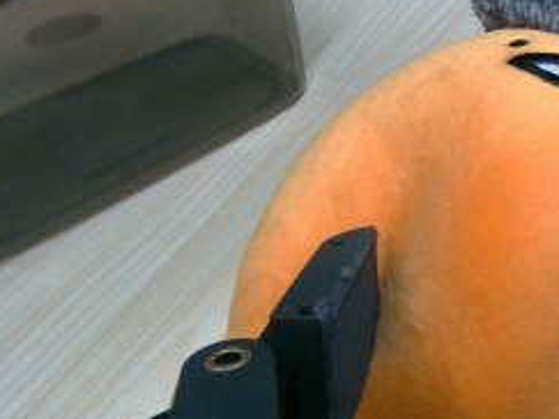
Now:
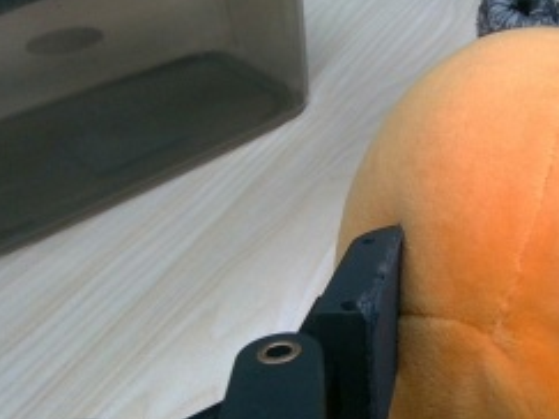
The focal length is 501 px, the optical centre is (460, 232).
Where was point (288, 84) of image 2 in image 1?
[283, 68]
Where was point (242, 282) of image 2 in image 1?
[223, 298]
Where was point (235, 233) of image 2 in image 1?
[220, 242]
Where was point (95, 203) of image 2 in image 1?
[76, 211]
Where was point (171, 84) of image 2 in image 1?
[144, 79]
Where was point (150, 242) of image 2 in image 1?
[131, 253]
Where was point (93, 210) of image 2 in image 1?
[75, 218]
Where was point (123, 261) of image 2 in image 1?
[102, 275]
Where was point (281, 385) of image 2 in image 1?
on the gripper
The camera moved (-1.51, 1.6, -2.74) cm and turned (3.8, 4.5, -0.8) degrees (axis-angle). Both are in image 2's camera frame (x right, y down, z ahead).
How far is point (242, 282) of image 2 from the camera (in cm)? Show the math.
In image 1: (223, 298)
Lens distortion: small
Without the rotation = (223, 298) rotated by (-3.8, -4.5, 0.8) degrees = (169, 332)
Parallax in x = 169 - 242 = -73 px
Pixels from centre = 169 - 460 = -291 px
Depth = (focal length * move right - pixels from centre * move ahead) / parallax = (501 * (-1.51) - (-291) * (-2.74)) / (-73) = (-756.51 - 797.34) / (-73) = -1553.85 / (-73) = 21.3 cm
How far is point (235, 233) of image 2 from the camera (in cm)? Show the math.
In image 1: (220, 242)
Lens distortion: small
Without the rotation = (220, 242) rotated by (-3.8, -4.5, 0.8) degrees = (168, 273)
Parallax in x = 168 - 235 = -67 px
Pixels from centre = 168 - 460 = -292 px
Depth = (focal length * move right - pixels from centre * move ahead) / parallax = (501 * (-1.51) - (-292) * (-2.74)) / (-67) = (-756.51 - 800.08) / (-67) = -1556.59 / (-67) = 23.2 cm
